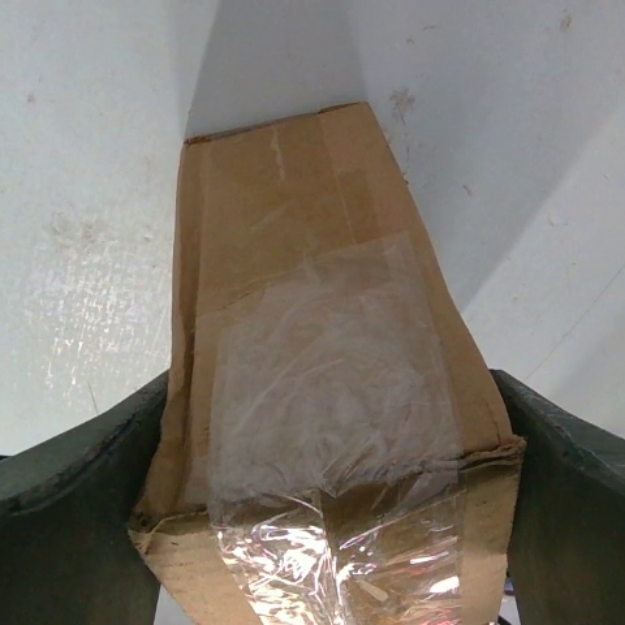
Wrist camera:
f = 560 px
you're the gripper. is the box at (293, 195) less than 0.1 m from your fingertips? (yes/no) yes
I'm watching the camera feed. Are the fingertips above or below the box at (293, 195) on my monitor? below
